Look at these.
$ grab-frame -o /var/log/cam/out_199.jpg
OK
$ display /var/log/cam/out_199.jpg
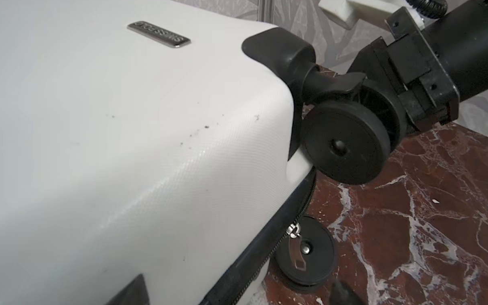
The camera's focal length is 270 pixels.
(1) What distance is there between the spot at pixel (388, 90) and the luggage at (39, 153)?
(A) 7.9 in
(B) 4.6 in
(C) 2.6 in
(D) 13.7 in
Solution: A
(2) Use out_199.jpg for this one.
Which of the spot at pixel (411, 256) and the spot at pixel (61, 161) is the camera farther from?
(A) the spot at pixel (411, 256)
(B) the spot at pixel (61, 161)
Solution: A
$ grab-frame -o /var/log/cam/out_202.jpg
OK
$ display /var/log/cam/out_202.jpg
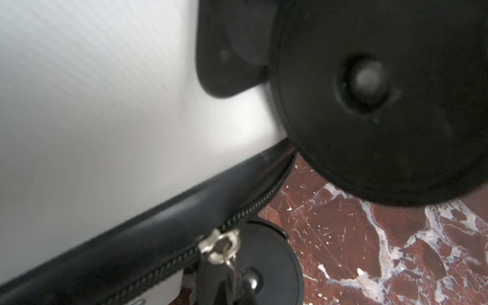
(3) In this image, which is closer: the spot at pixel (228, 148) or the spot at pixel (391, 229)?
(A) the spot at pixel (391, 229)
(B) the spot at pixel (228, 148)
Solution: B
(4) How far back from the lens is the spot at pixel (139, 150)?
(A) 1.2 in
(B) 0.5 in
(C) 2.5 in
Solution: C
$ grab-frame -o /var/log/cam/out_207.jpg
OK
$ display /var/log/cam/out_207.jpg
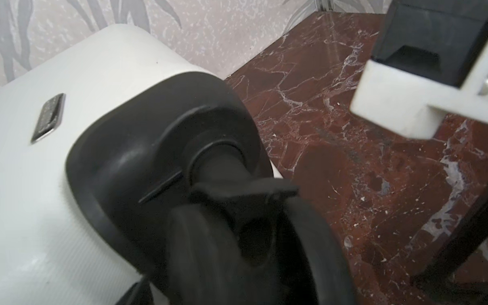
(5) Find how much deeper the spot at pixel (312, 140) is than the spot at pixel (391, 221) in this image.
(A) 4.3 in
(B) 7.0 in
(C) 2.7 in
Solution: A
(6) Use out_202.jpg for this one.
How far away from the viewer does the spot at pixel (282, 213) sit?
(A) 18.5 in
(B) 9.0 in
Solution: B
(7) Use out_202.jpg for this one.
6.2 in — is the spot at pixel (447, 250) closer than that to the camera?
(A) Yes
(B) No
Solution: B
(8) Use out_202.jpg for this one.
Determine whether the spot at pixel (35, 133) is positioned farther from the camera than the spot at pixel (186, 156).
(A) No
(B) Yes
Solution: A
